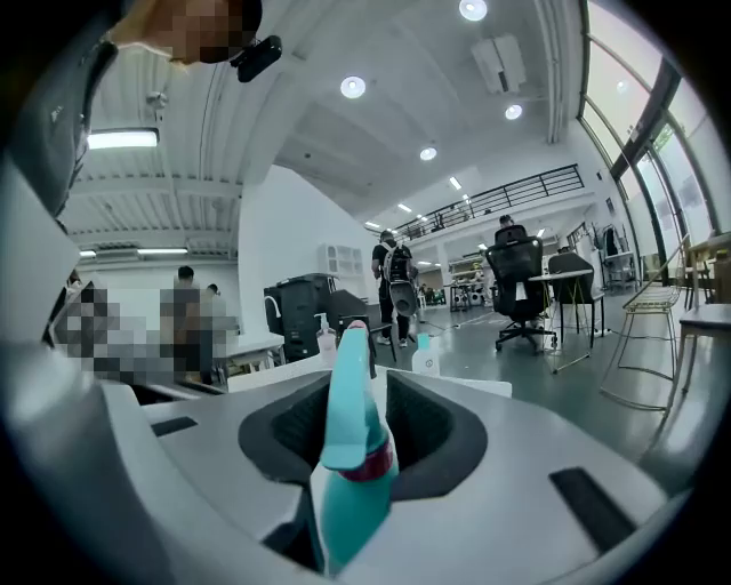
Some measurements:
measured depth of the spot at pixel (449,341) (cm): 205.3
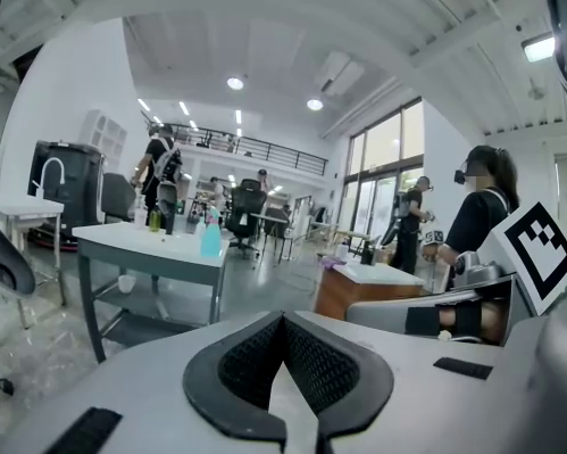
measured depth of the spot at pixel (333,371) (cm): 6.6
